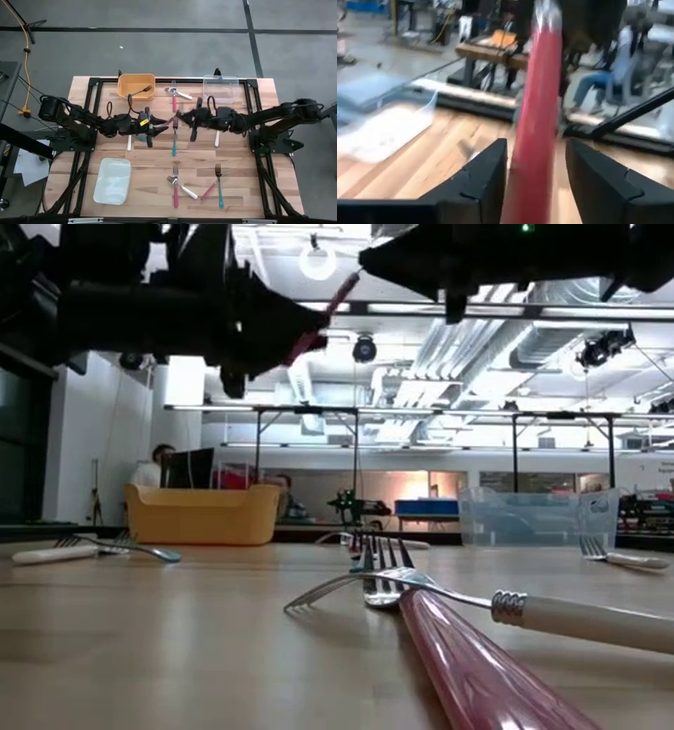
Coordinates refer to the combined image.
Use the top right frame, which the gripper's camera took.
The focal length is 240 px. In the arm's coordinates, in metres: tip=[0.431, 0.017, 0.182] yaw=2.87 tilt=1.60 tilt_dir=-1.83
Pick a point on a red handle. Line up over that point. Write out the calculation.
Red handle: at (534, 121)
Where the gripper would land: (539, 150)
Error right in the image ≈ -0.005 m
Error up in the image ≈ -0.002 m
Image right, in the arm's axes = (cos(yaw), sin(yaw)) = (cos(2.87), sin(2.87)) = (-0.963, 0.268)
Image up, in the arm's axes = (-sin(yaw), cos(yaw)) = (-0.268, -0.963)
Move = error right × image right + error up × image up = -0.005 × (-0.963, 0.268) + (-0.002) × (-0.268, -0.963) = (0.005, 0.001) m
Target = tip + move = (0.431, 0.017) + (0.005, 0.001) = (0.436, 0.018) m
Length of the move = √(0.005² + 0.001²) = 0.005 m
Lined up to begin with (within 0.02 m)? 0.005 < 0.02, so yes
